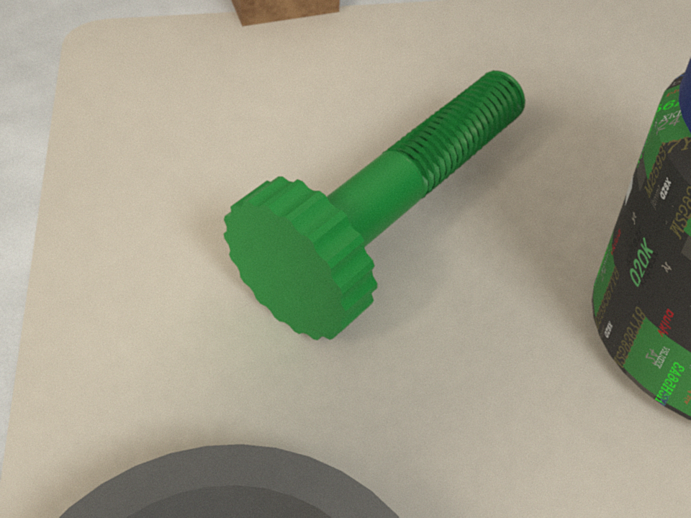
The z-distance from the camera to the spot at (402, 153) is 268 mm.
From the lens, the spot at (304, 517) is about 203 mm away.
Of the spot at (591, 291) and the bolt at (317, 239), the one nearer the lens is the bolt at (317, 239).
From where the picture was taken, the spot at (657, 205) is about 213 mm away.
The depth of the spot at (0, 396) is 244 mm.
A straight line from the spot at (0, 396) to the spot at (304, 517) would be 100 mm long.
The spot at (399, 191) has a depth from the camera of 261 mm.
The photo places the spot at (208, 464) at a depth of 203 mm.
